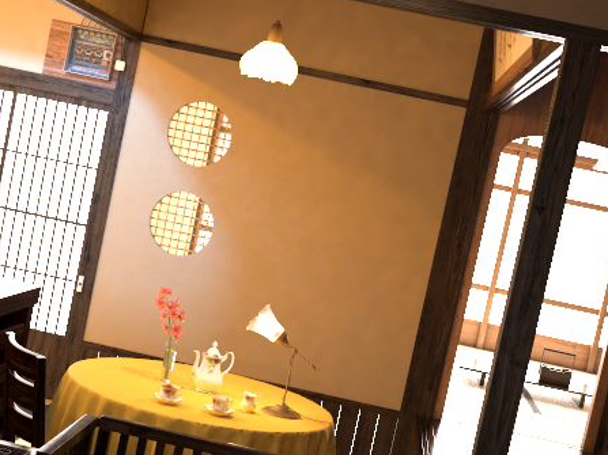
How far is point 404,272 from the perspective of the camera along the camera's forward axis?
7.78 m

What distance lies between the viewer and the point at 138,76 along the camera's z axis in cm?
787

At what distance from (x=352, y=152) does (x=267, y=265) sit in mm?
918

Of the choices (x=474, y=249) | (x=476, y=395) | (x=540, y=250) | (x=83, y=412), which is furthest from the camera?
(x=476, y=395)

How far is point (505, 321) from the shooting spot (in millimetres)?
3871

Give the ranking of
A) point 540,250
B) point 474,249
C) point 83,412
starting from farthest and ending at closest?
point 474,249 > point 83,412 > point 540,250

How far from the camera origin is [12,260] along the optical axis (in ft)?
32.3

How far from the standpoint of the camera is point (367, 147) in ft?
25.5

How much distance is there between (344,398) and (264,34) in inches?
95.1

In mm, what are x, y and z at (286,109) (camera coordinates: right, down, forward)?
(-115, -761, 7798)

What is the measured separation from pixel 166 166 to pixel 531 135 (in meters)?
2.35

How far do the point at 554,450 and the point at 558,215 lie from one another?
13.4ft

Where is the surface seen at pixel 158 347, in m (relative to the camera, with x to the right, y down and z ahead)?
(-0.96, 0.79, 7.93)

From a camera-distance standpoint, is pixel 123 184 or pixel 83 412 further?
pixel 123 184

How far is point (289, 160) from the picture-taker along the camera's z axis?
7.81 m

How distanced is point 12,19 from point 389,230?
2821 millimetres

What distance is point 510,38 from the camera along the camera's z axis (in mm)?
5855

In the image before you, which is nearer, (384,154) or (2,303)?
(2,303)

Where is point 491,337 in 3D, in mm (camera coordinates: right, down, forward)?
(1862, 1095, 11954)

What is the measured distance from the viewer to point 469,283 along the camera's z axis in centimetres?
775

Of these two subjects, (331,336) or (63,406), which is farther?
(331,336)

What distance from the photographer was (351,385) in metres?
7.83

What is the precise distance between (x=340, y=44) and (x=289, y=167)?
0.86m
